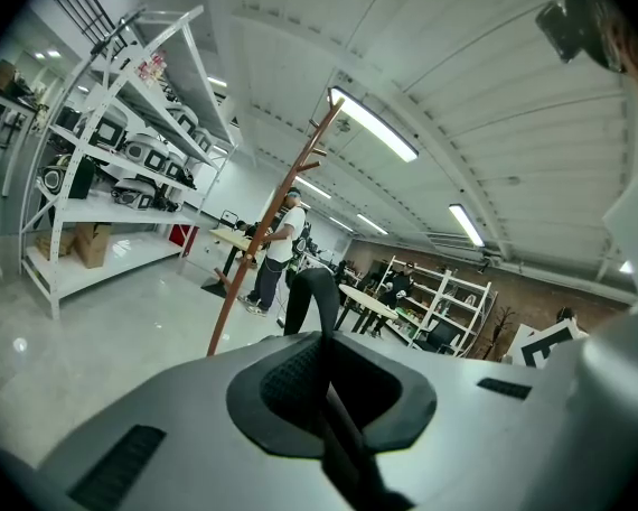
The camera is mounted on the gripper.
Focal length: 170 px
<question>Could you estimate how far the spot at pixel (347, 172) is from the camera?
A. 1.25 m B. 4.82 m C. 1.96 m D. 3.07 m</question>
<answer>D</answer>
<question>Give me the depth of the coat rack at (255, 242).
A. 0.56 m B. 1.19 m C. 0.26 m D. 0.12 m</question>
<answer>A</answer>
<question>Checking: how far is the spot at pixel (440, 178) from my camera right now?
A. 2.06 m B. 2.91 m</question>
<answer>A</answer>
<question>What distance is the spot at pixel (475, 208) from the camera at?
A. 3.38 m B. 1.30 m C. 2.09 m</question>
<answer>C</answer>
